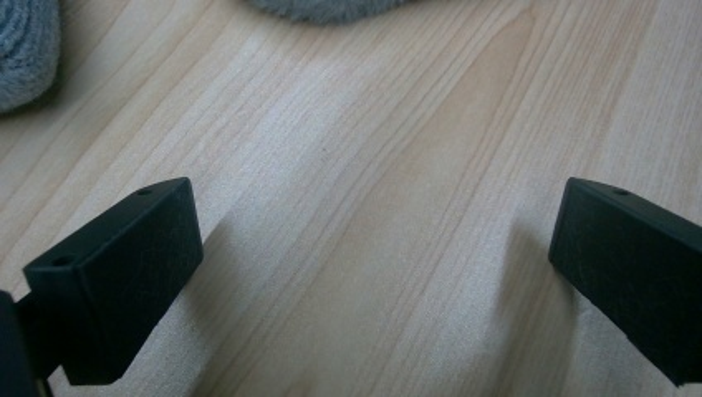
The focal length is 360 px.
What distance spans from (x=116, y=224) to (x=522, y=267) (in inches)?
3.67

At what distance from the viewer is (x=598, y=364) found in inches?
3.41

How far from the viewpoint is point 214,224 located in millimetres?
99

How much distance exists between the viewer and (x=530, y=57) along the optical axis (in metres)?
0.123

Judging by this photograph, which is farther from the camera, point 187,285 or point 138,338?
point 187,285

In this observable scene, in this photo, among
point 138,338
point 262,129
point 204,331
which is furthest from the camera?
point 262,129

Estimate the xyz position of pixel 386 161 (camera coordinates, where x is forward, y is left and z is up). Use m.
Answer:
(0.107, -0.010, 0.011)

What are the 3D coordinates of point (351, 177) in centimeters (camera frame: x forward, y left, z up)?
(10.4, 0.0, 0.6)

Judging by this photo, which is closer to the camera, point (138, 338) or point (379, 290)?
point (138, 338)

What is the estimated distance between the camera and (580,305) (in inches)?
3.61

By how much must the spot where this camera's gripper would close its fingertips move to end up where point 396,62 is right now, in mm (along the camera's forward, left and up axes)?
(13, -11, 41)

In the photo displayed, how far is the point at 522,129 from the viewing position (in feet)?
0.365

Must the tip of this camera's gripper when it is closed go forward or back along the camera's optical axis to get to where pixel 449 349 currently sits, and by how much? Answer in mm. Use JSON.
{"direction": "back", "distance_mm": 20}

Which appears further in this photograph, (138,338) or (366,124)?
(366,124)

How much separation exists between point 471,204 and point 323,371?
5.9 cm

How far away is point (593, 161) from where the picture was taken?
0.353 ft

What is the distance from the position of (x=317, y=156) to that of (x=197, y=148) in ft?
0.118

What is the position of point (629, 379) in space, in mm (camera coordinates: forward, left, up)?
(85, -67, -43)

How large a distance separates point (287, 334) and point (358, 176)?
47mm

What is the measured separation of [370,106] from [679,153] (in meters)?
0.096

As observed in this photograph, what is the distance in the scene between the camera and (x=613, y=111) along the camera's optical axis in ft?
0.375

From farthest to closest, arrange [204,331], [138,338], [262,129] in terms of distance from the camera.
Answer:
[262,129] > [204,331] > [138,338]

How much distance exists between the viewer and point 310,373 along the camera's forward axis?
0.280 feet

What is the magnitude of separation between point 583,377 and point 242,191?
0.326 feet

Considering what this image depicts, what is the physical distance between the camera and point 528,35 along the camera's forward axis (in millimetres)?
127

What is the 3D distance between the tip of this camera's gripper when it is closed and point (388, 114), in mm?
23

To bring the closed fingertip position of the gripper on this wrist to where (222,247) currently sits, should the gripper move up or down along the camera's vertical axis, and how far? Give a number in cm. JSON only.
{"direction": "down", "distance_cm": 1.8}
